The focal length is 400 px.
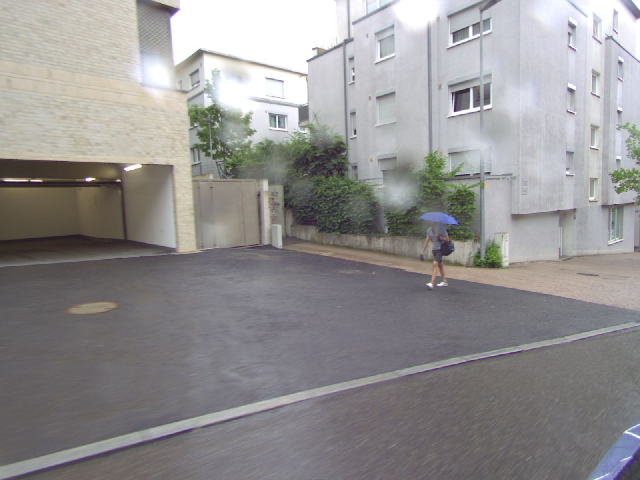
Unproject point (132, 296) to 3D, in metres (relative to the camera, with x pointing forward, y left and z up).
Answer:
(6.92, 3.27, -0.95)

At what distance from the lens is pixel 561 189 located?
17243 millimetres

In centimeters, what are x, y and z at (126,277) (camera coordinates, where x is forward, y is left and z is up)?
(832, 406, -76)

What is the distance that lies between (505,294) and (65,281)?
9.26 m

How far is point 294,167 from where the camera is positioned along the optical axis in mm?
19611

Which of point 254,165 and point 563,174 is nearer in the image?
point 563,174

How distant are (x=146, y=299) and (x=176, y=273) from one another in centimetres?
223

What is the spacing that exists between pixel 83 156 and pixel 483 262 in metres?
12.3

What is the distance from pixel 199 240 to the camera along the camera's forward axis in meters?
15.3

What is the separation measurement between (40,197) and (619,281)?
81.0ft

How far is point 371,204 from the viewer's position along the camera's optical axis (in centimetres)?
1637

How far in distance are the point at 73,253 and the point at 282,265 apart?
7200mm

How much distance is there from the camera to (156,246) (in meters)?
13.5

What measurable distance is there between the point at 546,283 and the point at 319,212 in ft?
33.4

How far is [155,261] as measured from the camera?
10314 millimetres

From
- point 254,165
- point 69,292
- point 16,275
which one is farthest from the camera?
point 254,165

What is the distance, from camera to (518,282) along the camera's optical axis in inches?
410

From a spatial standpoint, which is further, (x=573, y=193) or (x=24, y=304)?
(x=573, y=193)

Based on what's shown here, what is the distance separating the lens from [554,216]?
17724mm

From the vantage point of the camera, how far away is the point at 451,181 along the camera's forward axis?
14411 mm

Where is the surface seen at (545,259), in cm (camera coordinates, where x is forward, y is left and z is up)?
(1693, -956, -79)

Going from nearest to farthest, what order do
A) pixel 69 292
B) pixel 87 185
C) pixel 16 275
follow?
pixel 69 292 < pixel 16 275 < pixel 87 185

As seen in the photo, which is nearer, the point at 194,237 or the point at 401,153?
the point at 194,237
